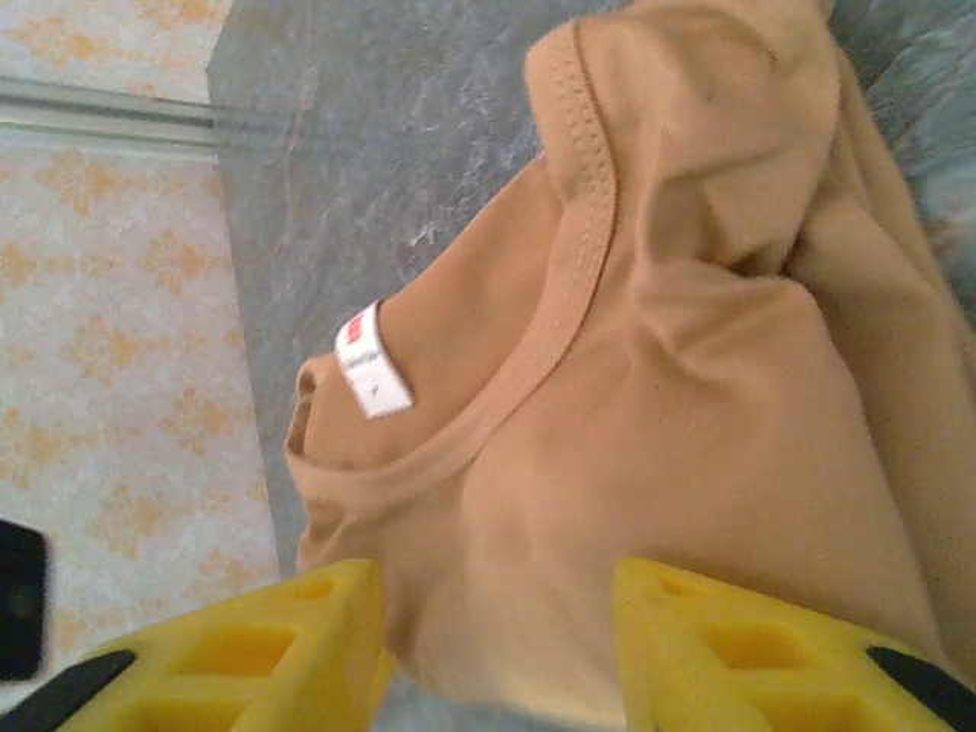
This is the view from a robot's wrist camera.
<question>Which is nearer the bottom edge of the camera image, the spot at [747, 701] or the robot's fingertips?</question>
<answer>The spot at [747, 701] is closer to the bottom edge than the robot's fingertips.</answer>
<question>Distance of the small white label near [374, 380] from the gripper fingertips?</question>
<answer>10.3 cm from the fingertips.</answer>
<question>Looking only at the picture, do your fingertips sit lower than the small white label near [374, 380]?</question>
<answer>Yes.</answer>
